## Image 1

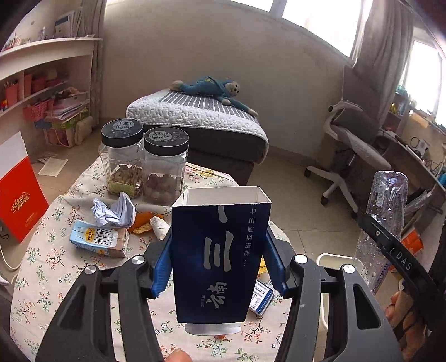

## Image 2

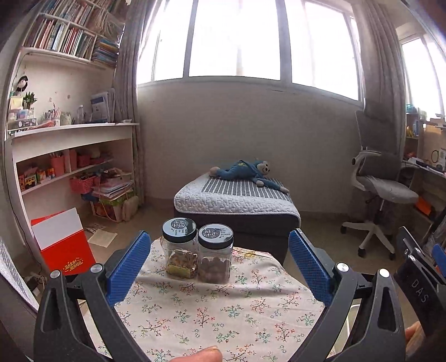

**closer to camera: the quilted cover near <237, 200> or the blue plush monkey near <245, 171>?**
quilted cover

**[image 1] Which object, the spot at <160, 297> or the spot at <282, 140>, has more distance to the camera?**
spot at <282, 140>

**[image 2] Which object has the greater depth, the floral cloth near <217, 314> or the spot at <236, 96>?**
spot at <236, 96>

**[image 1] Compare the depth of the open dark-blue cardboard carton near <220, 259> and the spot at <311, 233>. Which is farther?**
spot at <311, 233>

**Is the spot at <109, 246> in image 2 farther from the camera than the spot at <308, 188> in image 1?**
no

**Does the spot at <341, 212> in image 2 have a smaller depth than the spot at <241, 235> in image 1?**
no

